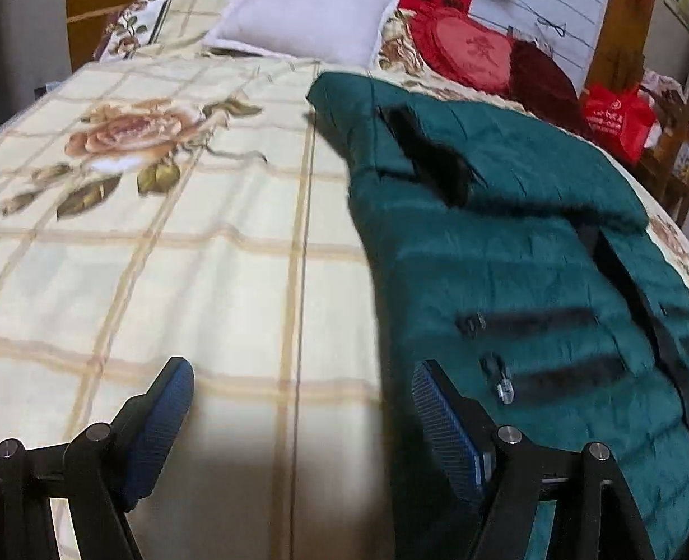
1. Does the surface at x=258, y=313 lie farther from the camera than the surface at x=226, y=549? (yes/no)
yes
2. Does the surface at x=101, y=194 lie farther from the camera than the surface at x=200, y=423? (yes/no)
yes
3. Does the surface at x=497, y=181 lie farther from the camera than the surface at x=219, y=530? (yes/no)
yes
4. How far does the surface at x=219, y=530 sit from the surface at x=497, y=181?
26.0 centimeters
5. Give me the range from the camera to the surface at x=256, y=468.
11.9 centimeters
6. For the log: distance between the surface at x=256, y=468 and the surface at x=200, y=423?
3.0 centimeters
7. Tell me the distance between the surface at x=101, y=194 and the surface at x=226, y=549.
25.2 centimeters
